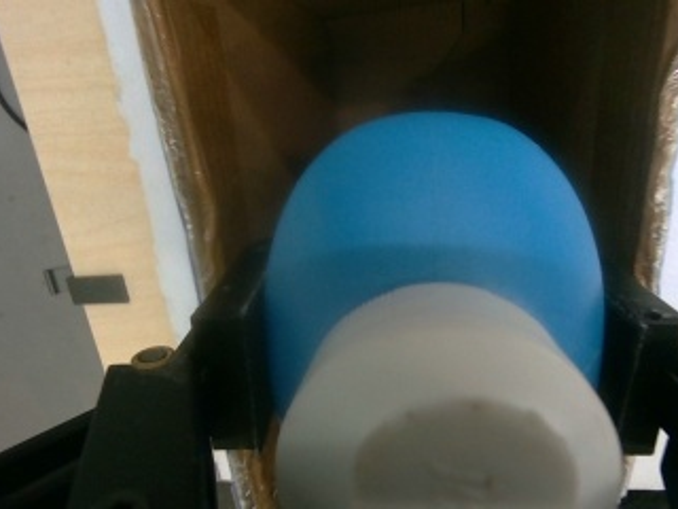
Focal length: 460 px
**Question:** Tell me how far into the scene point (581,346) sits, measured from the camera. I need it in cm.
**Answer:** 7.3cm or so.

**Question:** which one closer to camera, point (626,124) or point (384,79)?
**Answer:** Point (626,124) is closer.

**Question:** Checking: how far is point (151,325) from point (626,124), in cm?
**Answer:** About 32.8cm apart.

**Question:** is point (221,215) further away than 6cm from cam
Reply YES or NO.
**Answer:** YES

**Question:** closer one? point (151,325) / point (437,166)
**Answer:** That would be point (437,166).

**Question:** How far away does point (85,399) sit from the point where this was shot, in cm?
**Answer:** Looks like 122.3cm.

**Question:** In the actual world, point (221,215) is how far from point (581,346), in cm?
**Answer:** About 8.3cm apart.

